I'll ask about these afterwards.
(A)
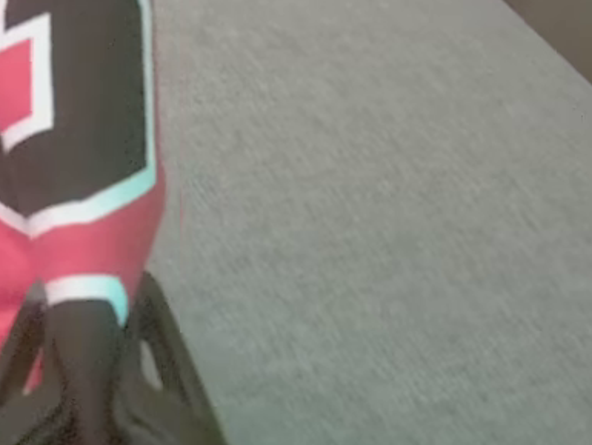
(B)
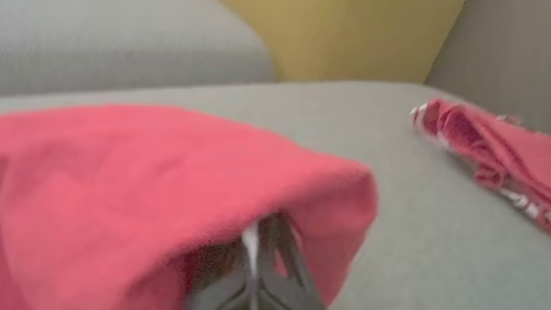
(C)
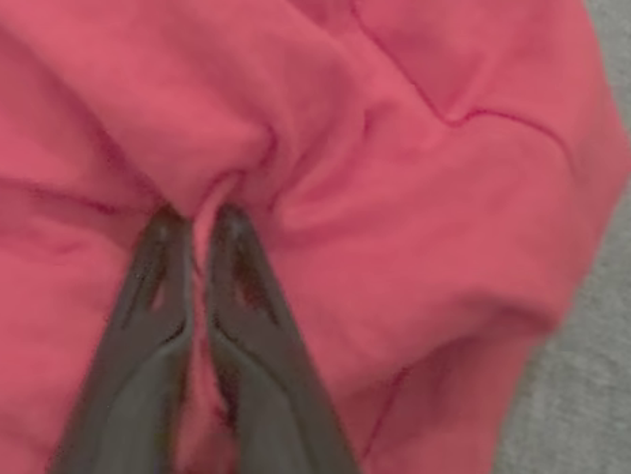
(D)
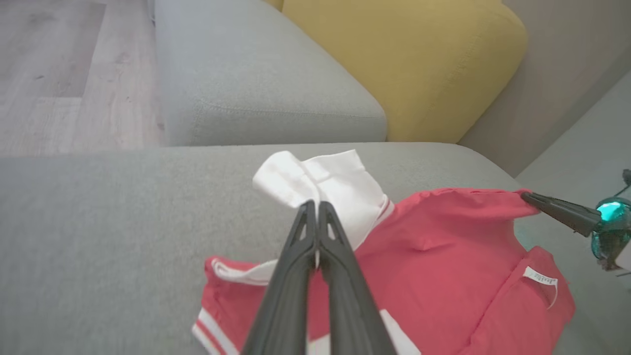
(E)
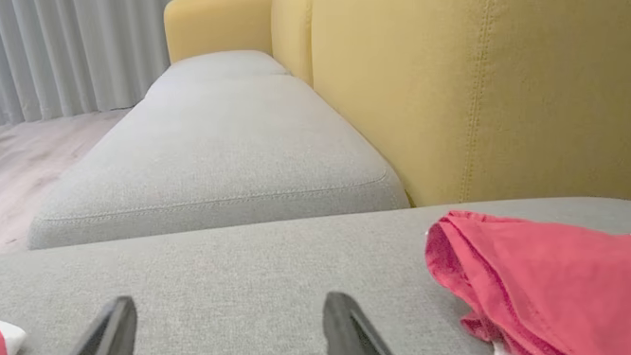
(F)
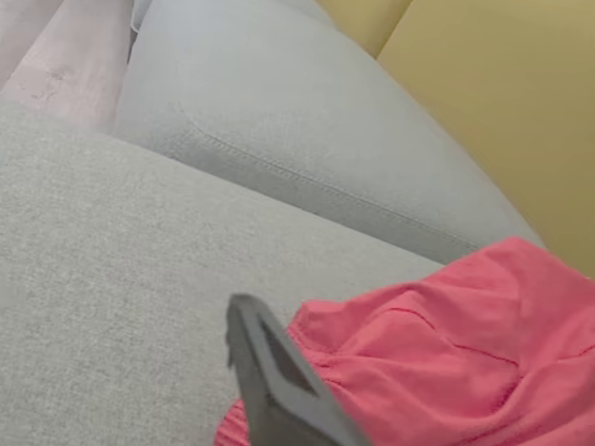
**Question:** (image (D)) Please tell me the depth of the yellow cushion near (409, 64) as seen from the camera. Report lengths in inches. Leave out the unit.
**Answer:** 27

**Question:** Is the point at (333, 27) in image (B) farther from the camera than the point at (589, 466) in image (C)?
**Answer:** yep

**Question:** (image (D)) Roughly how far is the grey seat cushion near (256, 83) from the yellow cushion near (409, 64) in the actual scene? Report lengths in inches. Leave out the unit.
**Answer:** 18

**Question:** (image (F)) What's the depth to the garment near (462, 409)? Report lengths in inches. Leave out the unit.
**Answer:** 10

